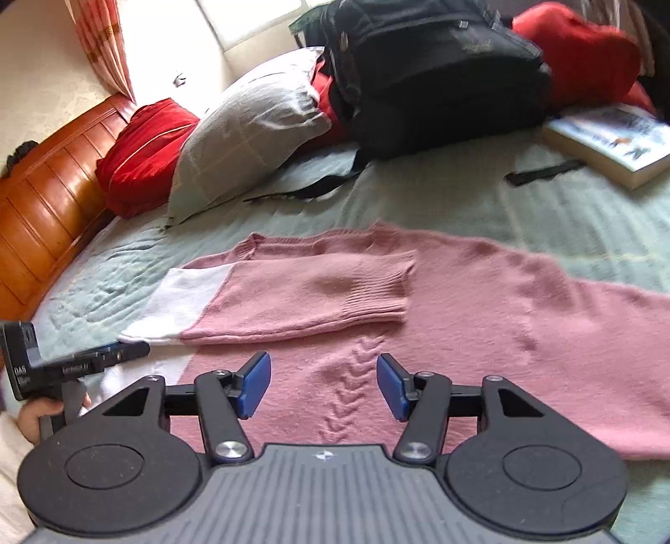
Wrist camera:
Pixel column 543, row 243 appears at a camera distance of 9 inches.
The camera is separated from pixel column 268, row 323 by 11 inches.
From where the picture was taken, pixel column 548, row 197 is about 11 inches away.
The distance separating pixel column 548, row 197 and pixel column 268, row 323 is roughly 13 inches.
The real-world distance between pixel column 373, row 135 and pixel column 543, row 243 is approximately 11 inches.
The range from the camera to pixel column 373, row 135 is 16 inches.
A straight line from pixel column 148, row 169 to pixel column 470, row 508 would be 43 inches long.
